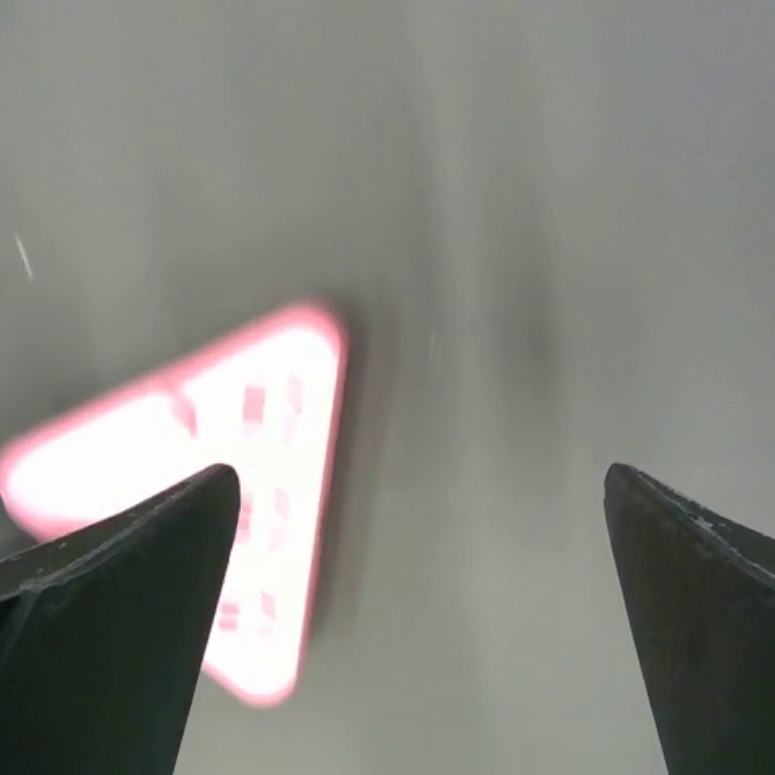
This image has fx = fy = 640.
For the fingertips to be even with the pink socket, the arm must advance 2.5 inches.
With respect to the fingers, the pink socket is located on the left.
